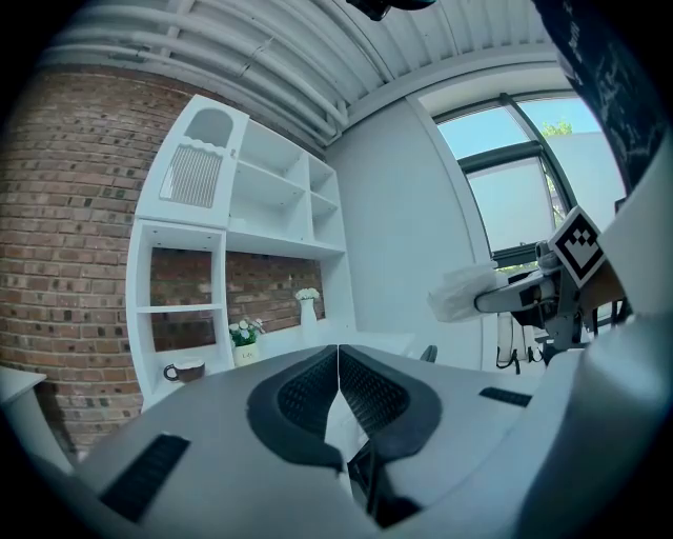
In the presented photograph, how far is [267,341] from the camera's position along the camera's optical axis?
714mm

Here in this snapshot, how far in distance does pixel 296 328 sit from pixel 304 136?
1.768 meters

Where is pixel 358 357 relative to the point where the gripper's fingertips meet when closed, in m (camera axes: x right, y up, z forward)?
(0.005, 0.000, -0.022)

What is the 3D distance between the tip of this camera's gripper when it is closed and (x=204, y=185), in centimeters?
63.7

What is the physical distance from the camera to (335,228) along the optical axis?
1.032 m

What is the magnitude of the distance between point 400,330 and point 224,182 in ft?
4.166

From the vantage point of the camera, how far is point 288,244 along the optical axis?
71.6 cm

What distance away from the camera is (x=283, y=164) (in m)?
0.913

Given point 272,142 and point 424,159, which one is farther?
point 424,159

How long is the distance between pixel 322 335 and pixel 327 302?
0.793ft

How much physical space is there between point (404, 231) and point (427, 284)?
404 millimetres

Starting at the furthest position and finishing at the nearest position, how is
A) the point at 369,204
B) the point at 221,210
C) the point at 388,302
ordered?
the point at 369,204
the point at 388,302
the point at 221,210

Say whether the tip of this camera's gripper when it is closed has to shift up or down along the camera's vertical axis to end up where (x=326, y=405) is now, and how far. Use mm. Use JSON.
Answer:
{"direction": "down", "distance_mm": 38}

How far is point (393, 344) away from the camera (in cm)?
63.1

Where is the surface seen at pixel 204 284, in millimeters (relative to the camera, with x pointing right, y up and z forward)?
(-612, -72, 608)

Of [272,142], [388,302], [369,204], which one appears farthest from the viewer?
[369,204]

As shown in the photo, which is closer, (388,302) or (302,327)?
(302,327)

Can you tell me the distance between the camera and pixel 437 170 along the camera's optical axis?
35.73 inches

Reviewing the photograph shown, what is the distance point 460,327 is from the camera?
31.76 inches

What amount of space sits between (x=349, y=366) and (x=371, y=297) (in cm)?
114.4

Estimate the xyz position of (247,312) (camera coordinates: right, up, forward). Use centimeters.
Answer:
(-46.9, -22.6, 75.5)

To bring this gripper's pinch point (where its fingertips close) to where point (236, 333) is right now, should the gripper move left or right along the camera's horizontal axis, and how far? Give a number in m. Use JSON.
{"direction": "left", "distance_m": 0.395}

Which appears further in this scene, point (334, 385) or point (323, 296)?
point (323, 296)

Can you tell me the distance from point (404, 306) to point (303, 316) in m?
0.679

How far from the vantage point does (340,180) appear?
1437mm

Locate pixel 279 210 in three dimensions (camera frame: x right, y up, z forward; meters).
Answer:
(-0.364, 0.373, 0.933)

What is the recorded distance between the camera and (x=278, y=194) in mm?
795
